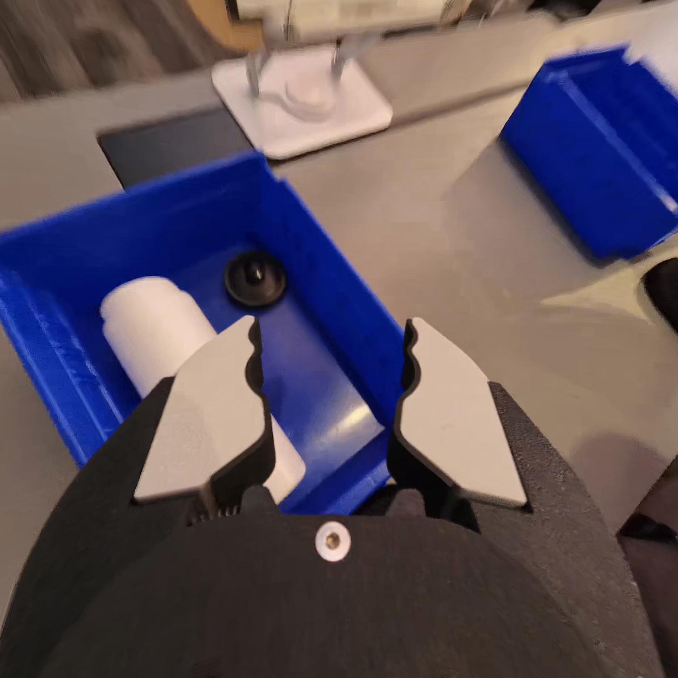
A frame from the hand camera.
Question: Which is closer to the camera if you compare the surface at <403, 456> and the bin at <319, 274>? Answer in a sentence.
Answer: Looking at the surface at <403, 456> and the bin at <319, 274>, the camera sits closer to the surface at <403, 456>.

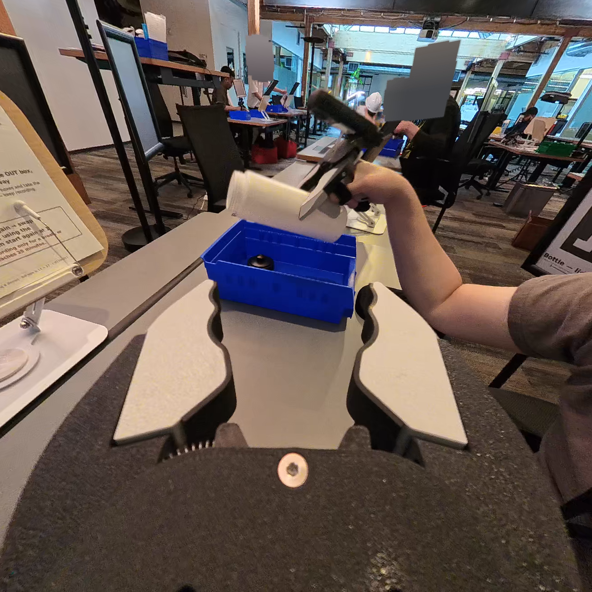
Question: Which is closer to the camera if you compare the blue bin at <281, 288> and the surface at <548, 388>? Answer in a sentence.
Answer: Looking at the blue bin at <281, 288> and the surface at <548, 388>, the camera sits closer to the blue bin at <281, 288>.

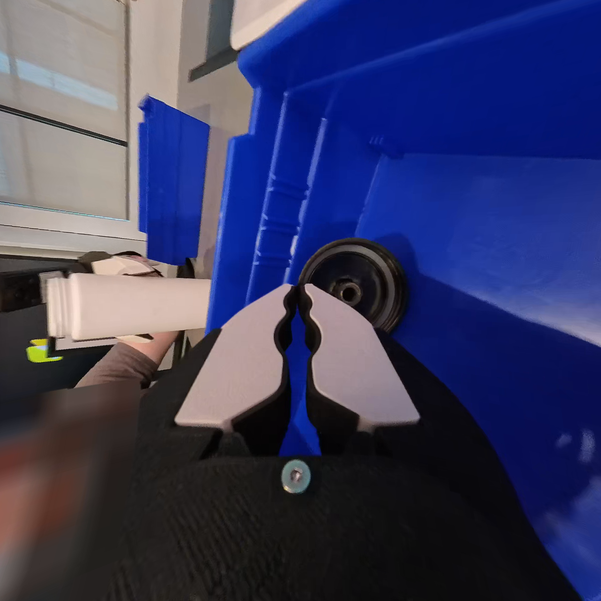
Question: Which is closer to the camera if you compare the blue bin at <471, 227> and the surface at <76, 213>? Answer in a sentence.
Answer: Looking at the blue bin at <471, 227> and the surface at <76, 213>, the camera sits closer to the blue bin at <471, 227>.

